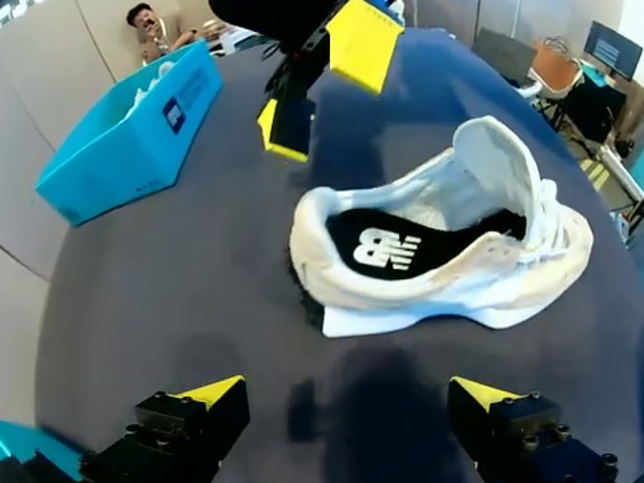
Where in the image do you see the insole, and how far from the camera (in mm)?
(385, 246), 198 mm

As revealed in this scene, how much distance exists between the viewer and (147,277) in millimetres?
307

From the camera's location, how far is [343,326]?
218 mm

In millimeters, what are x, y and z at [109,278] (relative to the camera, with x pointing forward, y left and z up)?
(322, 311, -42)

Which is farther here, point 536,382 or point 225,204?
point 225,204

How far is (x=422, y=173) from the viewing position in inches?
7.30

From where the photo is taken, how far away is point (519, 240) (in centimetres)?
14.0

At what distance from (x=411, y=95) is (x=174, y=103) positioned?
1.320ft

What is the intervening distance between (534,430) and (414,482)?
0.565ft

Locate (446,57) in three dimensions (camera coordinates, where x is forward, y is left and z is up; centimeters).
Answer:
(52.7, -28.1, 45.7)

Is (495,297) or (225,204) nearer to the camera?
(495,297)

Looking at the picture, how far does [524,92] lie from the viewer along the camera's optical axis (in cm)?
99.1

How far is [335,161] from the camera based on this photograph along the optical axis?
0.352 meters

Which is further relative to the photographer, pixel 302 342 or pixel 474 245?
pixel 302 342

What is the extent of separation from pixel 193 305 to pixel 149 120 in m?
0.275

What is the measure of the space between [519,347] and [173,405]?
262 millimetres

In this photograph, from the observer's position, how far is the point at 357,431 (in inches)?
7.34

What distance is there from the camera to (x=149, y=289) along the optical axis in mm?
297
